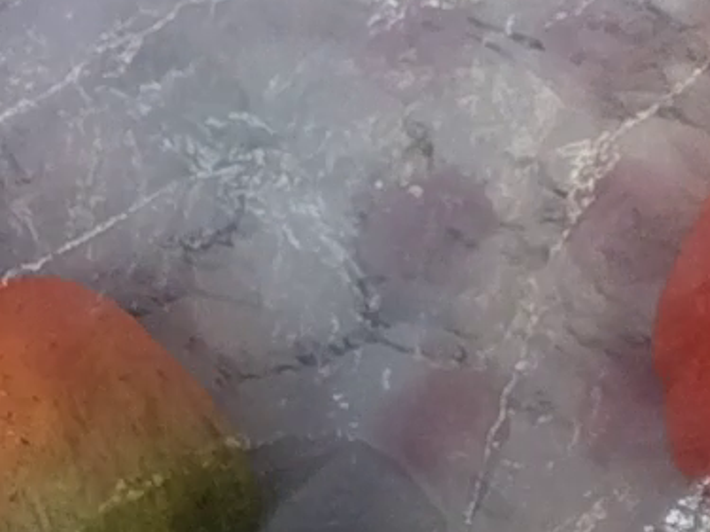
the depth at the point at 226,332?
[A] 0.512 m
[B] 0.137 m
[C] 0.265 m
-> [B]
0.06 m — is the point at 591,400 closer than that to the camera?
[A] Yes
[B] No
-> [B]
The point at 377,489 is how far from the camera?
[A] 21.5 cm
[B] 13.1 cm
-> [B]
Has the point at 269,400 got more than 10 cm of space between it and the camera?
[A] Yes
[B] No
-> [A]
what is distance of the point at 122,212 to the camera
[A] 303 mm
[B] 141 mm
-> [B]
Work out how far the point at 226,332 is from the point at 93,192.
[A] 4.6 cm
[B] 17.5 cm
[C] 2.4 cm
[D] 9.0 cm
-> [A]
